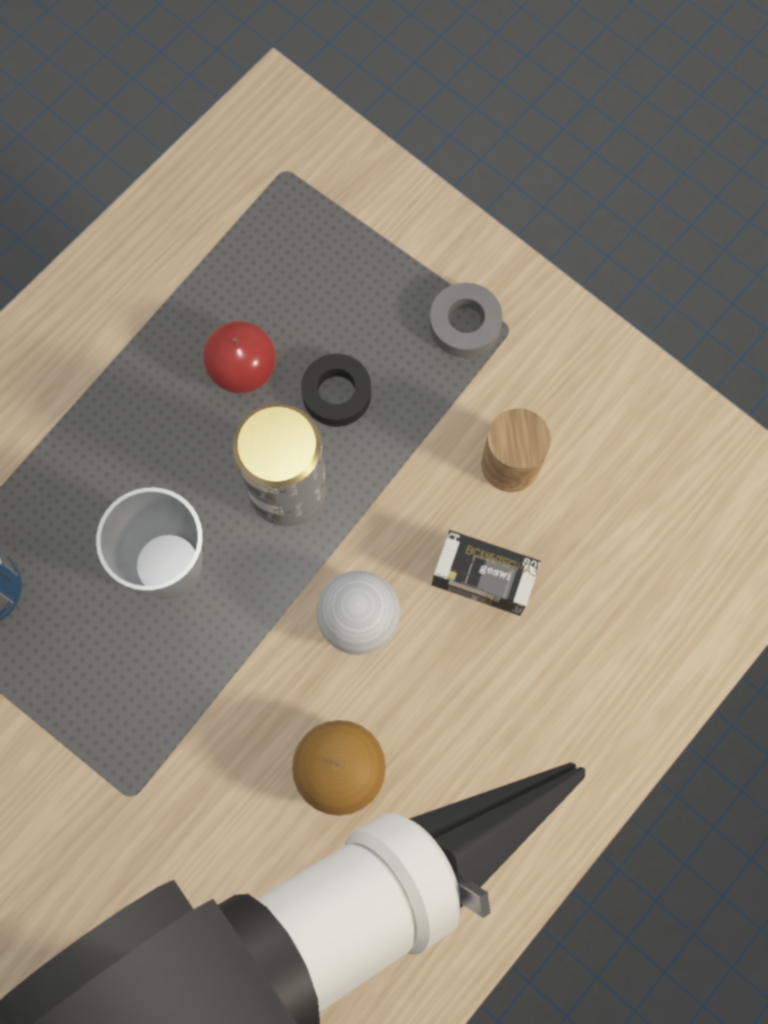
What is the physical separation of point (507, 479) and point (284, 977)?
0.53 m

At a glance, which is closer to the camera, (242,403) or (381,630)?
(381,630)

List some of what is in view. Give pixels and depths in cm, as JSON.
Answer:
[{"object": "cup", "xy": [152, 542], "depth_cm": 105.7}, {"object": "can", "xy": [281, 464], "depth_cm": 95.2}]

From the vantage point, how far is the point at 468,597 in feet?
3.43

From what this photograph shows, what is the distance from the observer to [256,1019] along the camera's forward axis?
1.489 feet

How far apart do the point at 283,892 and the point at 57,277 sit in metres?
0.68

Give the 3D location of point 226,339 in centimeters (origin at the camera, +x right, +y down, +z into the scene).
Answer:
(-12.9, -14.1, 105.0)

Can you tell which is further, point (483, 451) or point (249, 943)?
point (483, 451)

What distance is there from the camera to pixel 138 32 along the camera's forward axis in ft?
6.22

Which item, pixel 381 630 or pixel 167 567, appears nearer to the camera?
pixel 381 630

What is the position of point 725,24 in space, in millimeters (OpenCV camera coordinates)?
(508, -725, 1905)

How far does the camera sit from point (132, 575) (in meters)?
1.03

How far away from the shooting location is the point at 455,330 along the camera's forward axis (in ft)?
3.58

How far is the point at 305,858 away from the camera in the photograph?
1.00 m

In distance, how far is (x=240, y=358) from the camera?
1.05m

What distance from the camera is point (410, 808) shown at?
100.6 cm

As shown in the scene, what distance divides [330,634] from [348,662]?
5.3 cm

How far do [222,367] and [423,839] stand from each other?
0.51m
